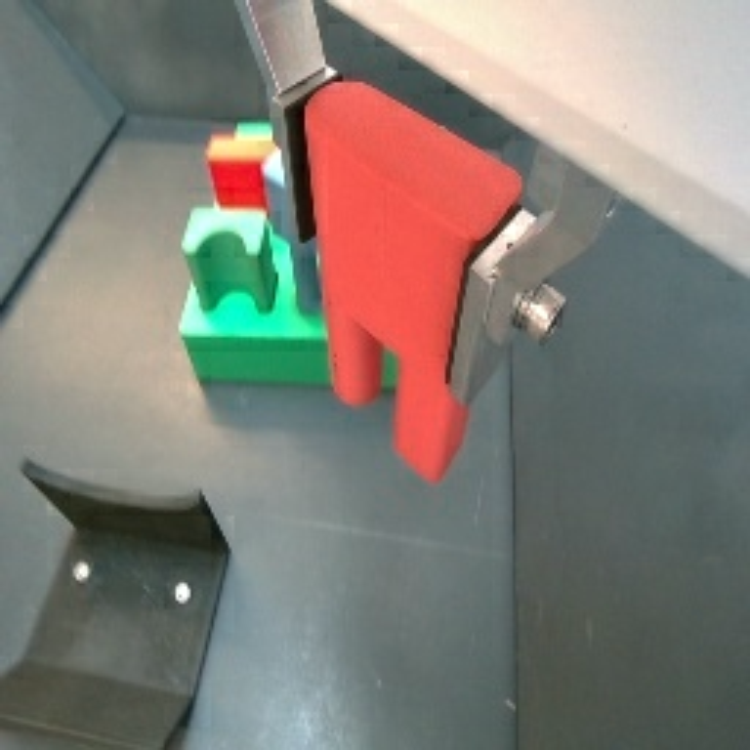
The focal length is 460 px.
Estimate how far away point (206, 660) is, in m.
0.307
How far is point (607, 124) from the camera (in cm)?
6.6
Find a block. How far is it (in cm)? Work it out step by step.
Location: (224, 250)
Endpoints: (186, 260), (270, 260)
Size in pixels = 270 - 186 = 84 px
Real size: about 6.4 cm
Depth = focal length * real size / size in pixels = 460 * 6.4 / 84 = 35.0 cm
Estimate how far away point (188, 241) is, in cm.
34.6
